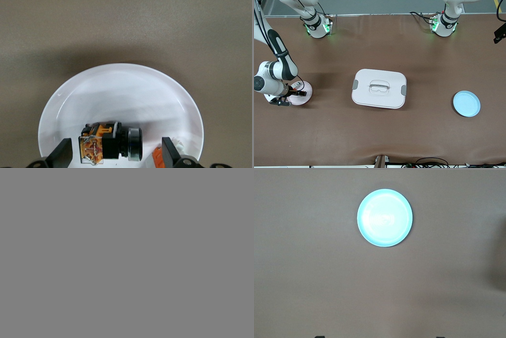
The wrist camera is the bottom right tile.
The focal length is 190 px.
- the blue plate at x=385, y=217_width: 184 mm
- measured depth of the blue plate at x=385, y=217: 623 mm
